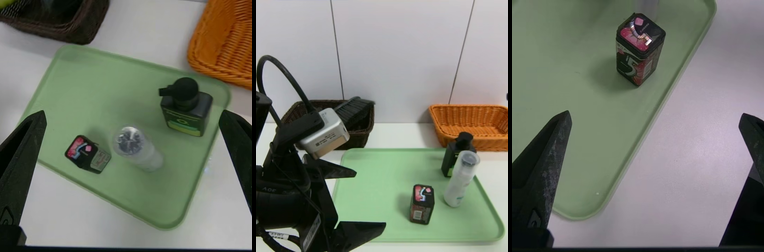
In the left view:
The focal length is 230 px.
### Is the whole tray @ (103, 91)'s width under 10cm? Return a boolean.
false

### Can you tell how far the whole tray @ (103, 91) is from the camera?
Somewhere near 46.5cm.

